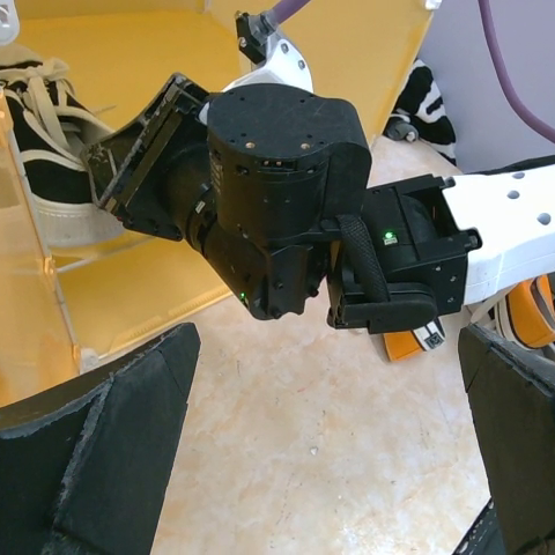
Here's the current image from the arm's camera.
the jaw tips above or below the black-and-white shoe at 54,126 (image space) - Below.
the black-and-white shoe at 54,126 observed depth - 33cm.
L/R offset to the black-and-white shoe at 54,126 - Left: 21cm.
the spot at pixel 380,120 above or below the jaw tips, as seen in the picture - Above.
